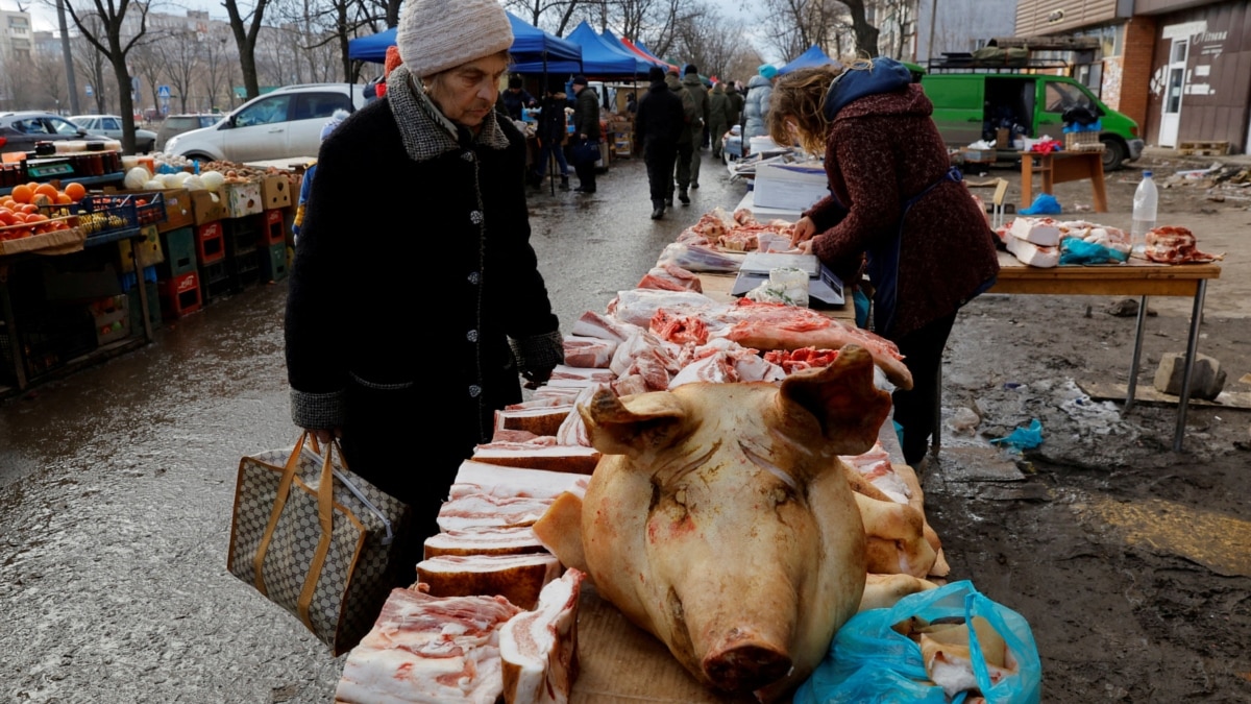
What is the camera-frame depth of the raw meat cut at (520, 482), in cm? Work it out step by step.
Opposite edges: (455, 479), (589, 480)
Physical span across the line of sight ≈ 29.9 cm
Apparent span = √((589 − 455)² + (480 − 479)²) = 134 px
Focal length ≈ 930 px
Distance from the camera = focal length × physical span / apparent span = 930 × 29.9 / 134 = 207.5 cm
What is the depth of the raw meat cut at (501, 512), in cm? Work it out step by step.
Opposite edges: (439, 513), (548, 508)
Physical span across the line of sight ≈ 23.2 cm
Apparent span = √((548 − 439)² + (513 − 508)²) = 109 px
Distance from the camera = focal length × physical span / apparent span = 930 × 23.2 / 109 = 197.9 cm
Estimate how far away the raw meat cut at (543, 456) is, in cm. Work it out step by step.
Opposite edges: (477, 446), (599, 459)
Physical span across the line of sight ≈ 28.4 cm
Apparent span = √((599 − 477)² + (459 − 446)²) = 123 px
Distance from the camera = focal length × physical span / apparent span = 930 × 28.4 / 123 = 214.7 cm
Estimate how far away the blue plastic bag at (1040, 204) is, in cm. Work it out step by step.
Opposite edges: (1020, 210), (1061, 210)
Physical span across the line of sight ≈ 29.5 cm
Apparent span = 1061 − 1020 = 41 px
Distance from the camera = focal length × physical span / apparent span = 930 × 29.5 / 41 = 669.1 cm
